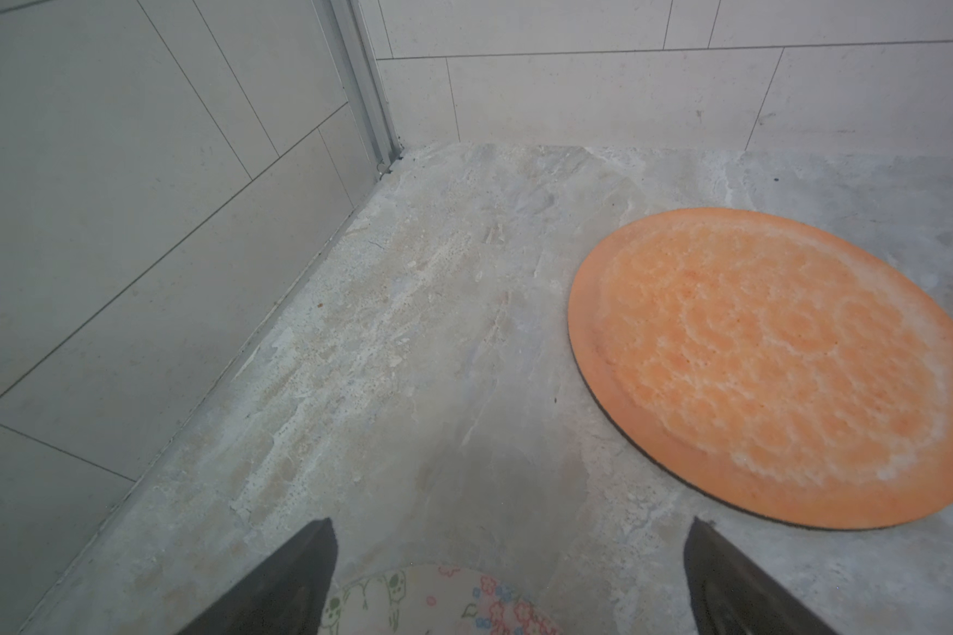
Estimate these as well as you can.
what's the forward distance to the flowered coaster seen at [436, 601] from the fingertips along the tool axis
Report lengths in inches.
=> Something like 0.8 in.
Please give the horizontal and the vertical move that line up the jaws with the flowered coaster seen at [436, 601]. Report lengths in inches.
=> It needs 1.2 in left and 2.9 in down.
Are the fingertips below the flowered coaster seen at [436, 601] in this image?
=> No.
